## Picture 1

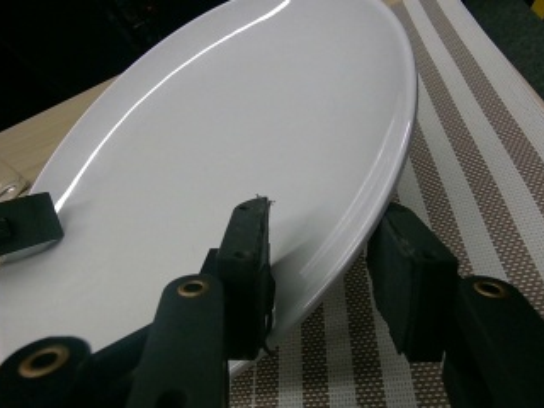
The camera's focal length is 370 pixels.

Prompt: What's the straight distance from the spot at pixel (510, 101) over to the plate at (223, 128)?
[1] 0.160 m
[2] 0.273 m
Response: 1

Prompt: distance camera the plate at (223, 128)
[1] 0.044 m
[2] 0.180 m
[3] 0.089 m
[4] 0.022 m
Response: 2

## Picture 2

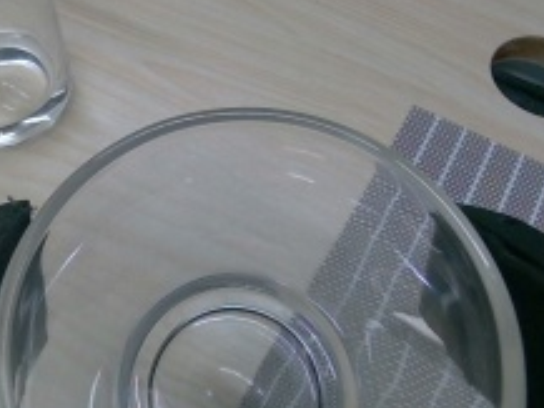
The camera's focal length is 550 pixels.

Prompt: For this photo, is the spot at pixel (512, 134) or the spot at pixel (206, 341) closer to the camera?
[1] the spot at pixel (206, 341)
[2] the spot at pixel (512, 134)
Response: 1

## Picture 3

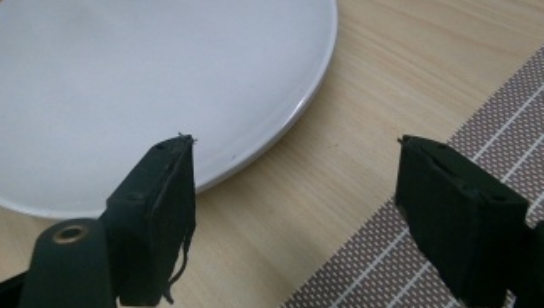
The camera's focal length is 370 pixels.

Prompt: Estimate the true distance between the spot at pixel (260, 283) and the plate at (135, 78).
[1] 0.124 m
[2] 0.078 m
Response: 1

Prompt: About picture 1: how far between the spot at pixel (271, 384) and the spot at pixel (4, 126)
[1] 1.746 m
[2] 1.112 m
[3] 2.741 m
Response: 1

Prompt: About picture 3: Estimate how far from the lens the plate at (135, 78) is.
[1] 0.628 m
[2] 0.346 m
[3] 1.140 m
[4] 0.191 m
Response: 4

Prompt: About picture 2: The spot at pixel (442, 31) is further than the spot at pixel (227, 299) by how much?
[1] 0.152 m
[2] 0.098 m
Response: 1

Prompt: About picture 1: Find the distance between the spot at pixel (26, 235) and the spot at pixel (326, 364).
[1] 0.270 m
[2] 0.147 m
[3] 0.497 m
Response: 2

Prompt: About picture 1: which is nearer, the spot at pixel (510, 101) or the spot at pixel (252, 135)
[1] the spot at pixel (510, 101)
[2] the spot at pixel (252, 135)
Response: 2

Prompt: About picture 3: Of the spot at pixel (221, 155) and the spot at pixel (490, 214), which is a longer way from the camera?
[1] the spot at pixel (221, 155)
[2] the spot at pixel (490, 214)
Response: 1

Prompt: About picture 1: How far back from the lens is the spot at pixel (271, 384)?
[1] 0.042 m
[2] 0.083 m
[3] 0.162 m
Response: 3

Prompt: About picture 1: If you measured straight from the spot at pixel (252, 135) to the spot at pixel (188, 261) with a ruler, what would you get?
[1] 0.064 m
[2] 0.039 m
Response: 1

